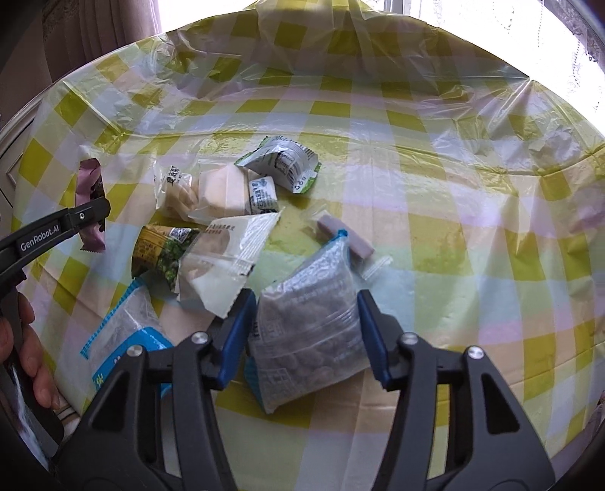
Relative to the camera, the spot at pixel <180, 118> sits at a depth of 30.4 cm.
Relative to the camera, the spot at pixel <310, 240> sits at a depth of 16.8 cm.
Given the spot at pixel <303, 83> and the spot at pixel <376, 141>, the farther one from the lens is the spot at pixel <303, 83>.
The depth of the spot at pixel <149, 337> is 9.2 cm.
